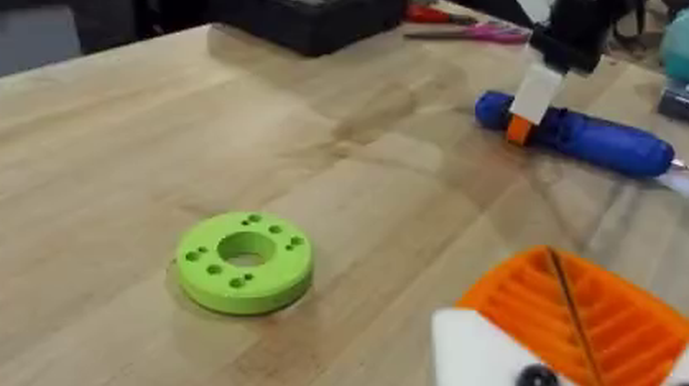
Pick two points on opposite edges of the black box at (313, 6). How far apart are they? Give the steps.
Actual size ≈ 26.5 cm
Opposite edges: (209, 6), (405, 6)
Size in the image = 405 − 209 = 196 px
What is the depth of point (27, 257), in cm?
38.9
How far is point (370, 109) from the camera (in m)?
0.64
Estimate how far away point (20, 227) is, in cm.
40.9
